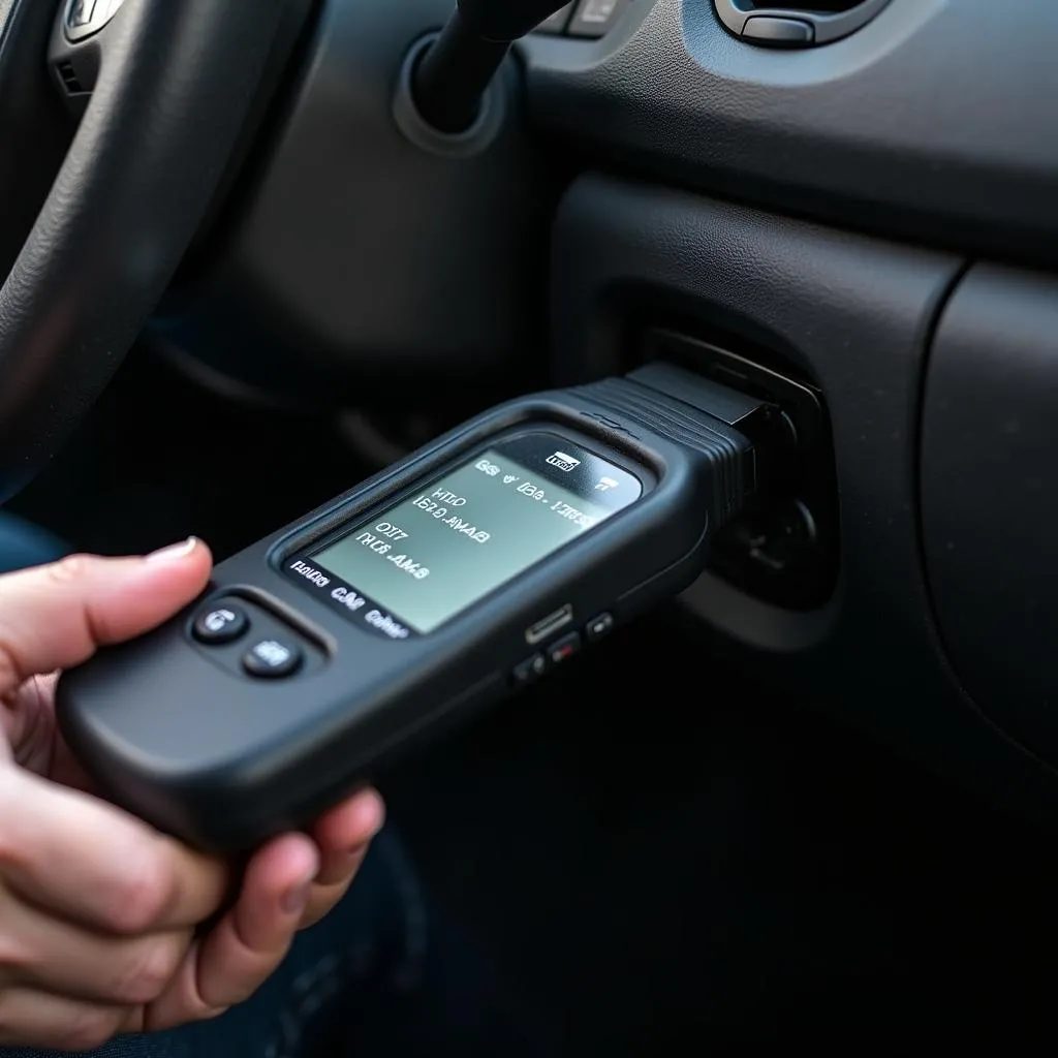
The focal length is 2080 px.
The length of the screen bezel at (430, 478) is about 8.4 cm.
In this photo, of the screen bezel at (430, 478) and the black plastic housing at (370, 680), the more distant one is the screen bezel.
